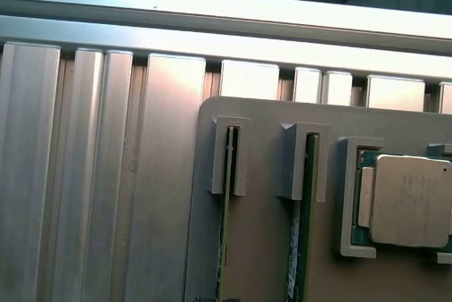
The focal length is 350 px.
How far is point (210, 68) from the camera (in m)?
0.192
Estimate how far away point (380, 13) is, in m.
0.191
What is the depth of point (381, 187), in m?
0.166
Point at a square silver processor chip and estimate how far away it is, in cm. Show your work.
Location: (413, 185)
Endpoints: (408, 246), (414, 156)
Apparent size = √((414 - 408)² + (246 - 156)²) = 90 px
Real size ≈ 4.3 cm
Distance from the camera = focal length · real size / apparent size = 350 · 4.3 / 90 = 16.7 cm
